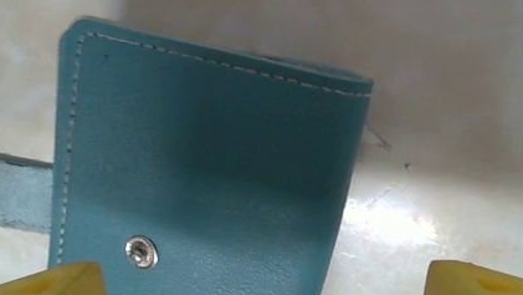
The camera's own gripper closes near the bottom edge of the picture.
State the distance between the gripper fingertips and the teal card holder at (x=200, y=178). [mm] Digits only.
26
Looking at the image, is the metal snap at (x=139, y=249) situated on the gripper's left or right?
left
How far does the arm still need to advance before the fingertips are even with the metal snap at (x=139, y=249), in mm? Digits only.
19
